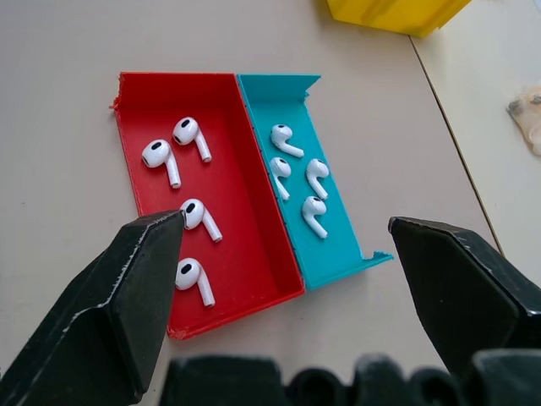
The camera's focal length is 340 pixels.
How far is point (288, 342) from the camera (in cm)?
20.0
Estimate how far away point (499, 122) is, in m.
0.403
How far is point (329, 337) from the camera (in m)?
0.209
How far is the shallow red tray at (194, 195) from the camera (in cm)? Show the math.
True size ≈ 7.9 cm
Edge pixels: (137, 209), (268, 177)
Size in pixels = √((268 − 137)² + (209 − 177)²) = 135 px
Depth = focal length × true size / size in pixels = 340 × 7.9 / 135 = 19.9 cm
